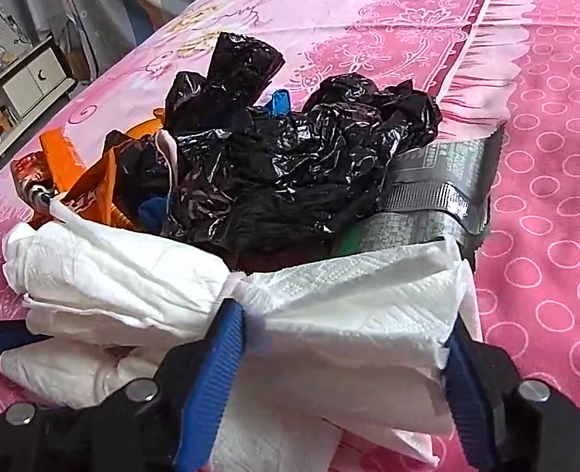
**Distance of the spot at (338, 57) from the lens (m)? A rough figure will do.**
0.33 meters.

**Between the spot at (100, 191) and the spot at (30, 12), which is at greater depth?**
The spot at (30, 12).

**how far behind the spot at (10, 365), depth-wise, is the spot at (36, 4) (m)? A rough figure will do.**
2.15 meters.

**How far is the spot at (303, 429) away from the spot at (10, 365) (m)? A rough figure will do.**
0.15 meters.

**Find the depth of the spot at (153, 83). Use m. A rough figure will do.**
0.44 meters.

